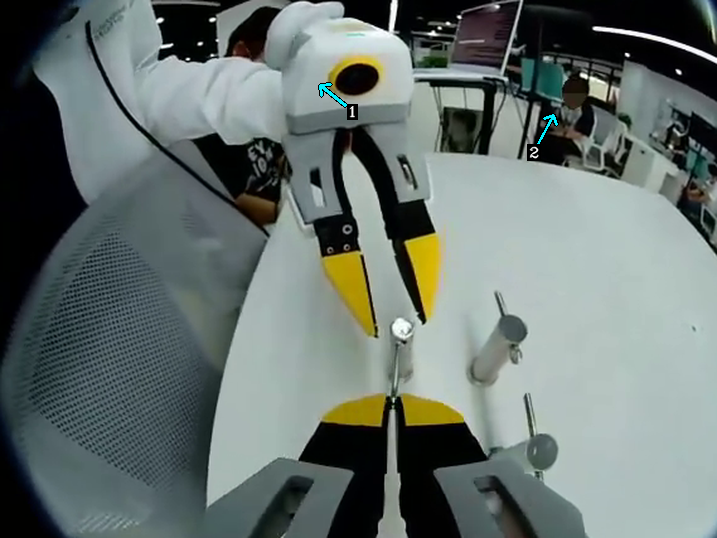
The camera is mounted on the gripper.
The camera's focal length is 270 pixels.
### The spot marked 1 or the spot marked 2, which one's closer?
spot marked 1

